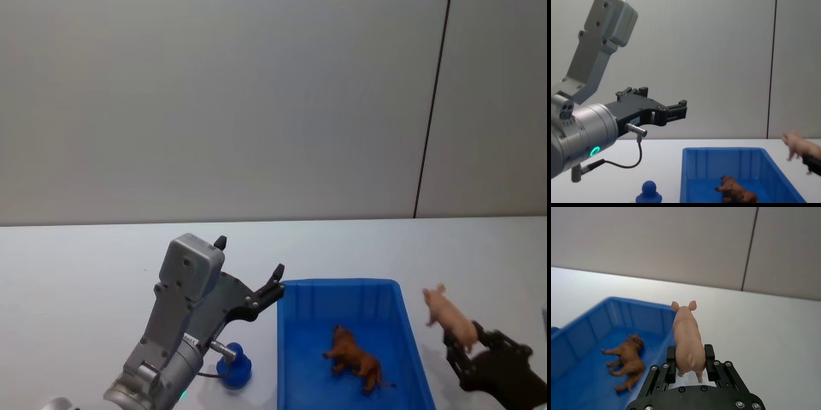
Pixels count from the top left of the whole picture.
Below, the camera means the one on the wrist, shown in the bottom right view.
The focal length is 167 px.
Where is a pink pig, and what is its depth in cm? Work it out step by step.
Position in the image: (686, 334)
Opposite edges: (675, 343), (701, 340)
Apparent size = √((701 - 675)² + (343 - 340)²) = 26 px
Real size ≈ 2.6 cm
Depth = focal length × real size / apparent size = 167 × 2.6 / 26 = 16.7 cm
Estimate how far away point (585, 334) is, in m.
0.298
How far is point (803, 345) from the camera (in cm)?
33.2
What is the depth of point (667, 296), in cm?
50.4
